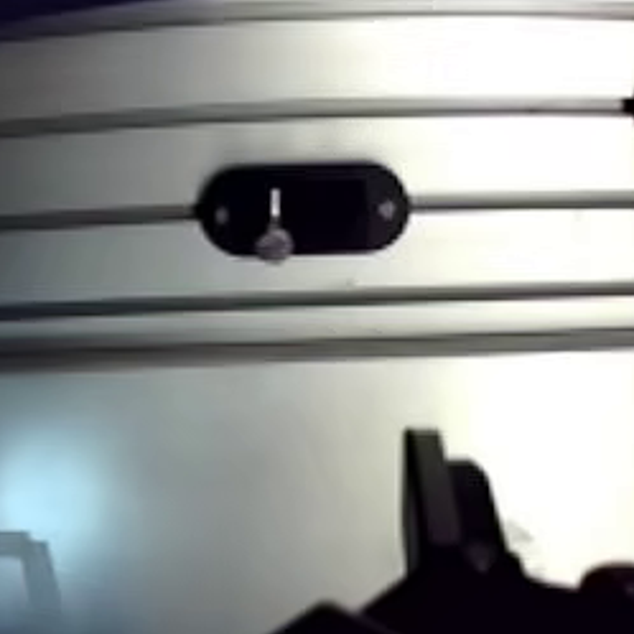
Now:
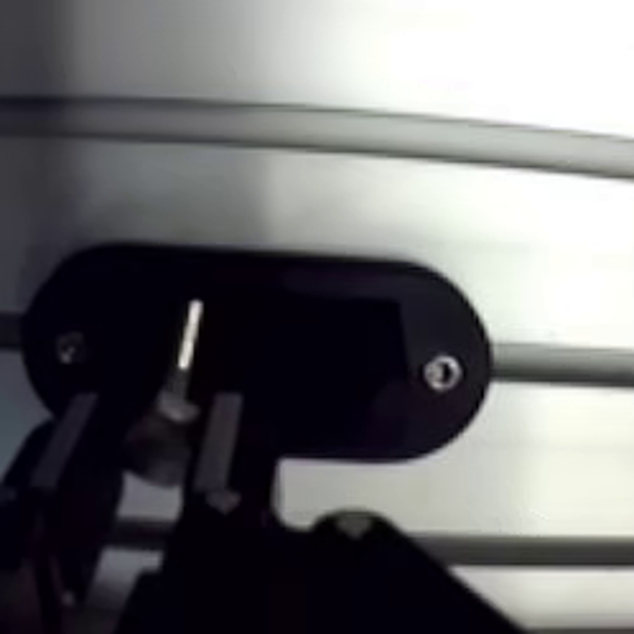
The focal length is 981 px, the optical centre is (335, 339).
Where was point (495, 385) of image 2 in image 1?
[413, 214]
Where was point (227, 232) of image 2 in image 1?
[281, 157]
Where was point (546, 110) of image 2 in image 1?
[423, 88]
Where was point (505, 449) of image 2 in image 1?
[423, 243]
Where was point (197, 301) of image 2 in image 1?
[275, 188]
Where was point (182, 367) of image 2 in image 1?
[274, 216]
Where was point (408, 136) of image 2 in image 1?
[363, 105]
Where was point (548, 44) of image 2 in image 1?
[421, 58]
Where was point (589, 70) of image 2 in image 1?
[442, 67]
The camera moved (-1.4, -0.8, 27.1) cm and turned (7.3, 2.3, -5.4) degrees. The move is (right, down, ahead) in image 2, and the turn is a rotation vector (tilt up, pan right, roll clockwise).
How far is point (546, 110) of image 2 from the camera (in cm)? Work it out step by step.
In image 1: (423, 88)
Lens distortion: too large to triangulate
Estimated depth ≈ 20.9 cm
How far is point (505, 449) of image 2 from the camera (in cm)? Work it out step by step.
In image 1: (423, 243)
Lens distortion: small
Without the rotation = (423, 243) rotated by (-7.3, -2.3, 5.4) degrees = (386, 375)
Shift in x = 386 - 505 = -119 px
Pixels from centre = 386 - 335 = 51 px
Depth = (focal length · move right - pixels from centre · move ahead) / shift = (981 · (-1.4) - 51 · 27.1) / (-119) = (-1373.4 - 1382.1) / (-119) = -2755.5 / (-119) = 23.2 cm
